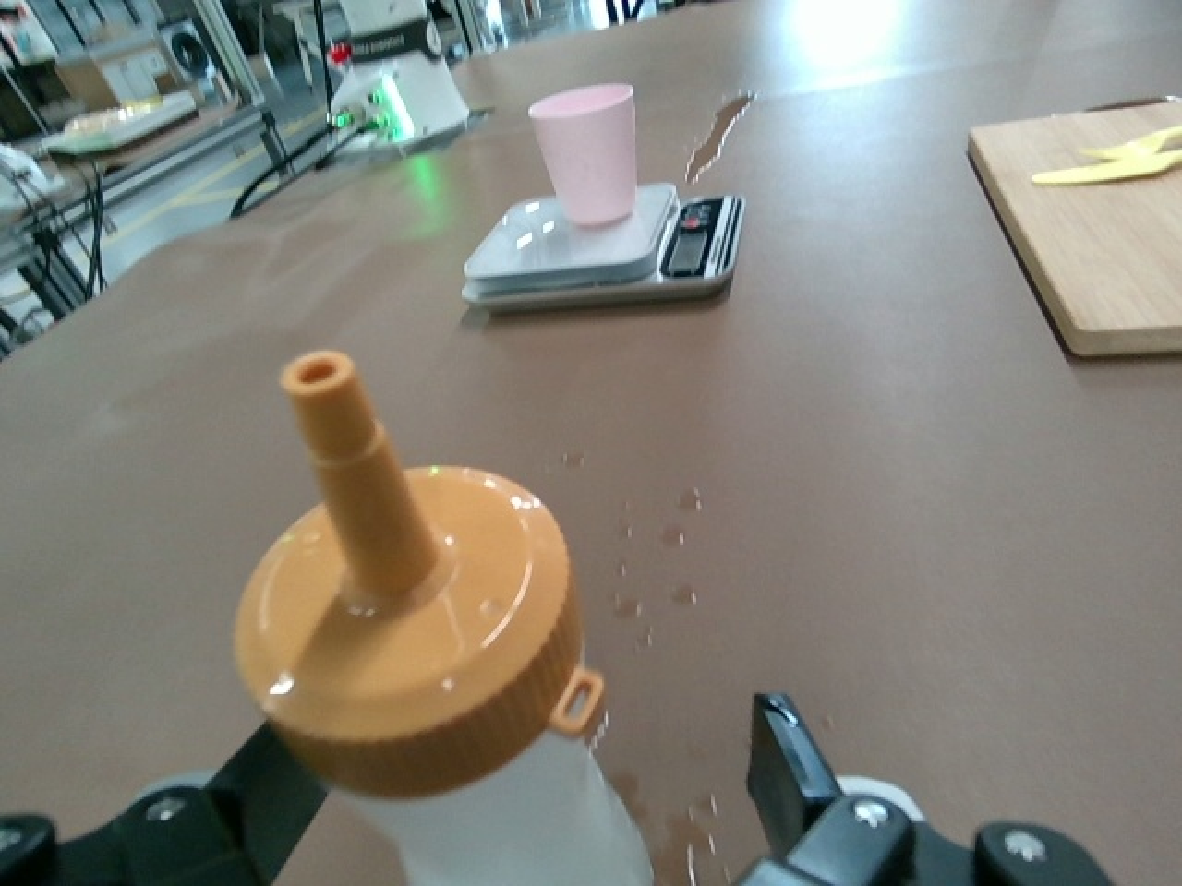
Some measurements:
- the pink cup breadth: 6.4 cm
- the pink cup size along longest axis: 10.2 cm
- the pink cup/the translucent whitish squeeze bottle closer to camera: the translucent whitish squeeze bottle
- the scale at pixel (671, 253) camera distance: 51.3 cm
